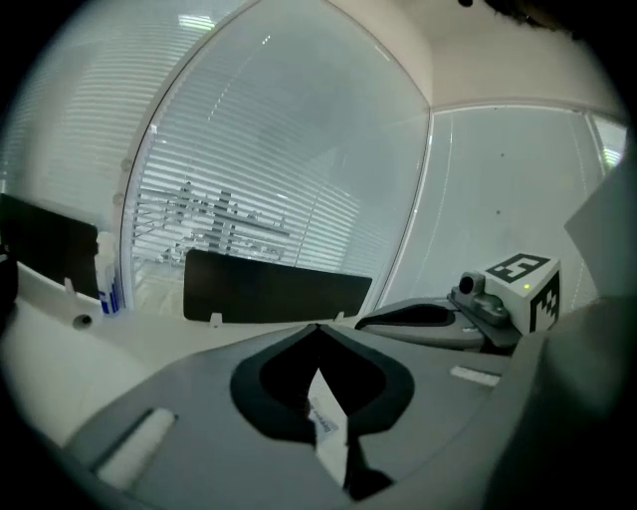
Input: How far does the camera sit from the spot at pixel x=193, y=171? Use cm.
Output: 29.1 cm
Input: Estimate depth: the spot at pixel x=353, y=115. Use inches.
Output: 18.0 in
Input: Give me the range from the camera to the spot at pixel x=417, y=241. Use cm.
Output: 80.2 cm
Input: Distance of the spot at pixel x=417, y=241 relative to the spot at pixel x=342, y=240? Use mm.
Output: 525 mm
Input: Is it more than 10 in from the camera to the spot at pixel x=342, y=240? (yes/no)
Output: yes
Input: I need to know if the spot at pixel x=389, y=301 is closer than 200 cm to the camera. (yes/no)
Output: yes
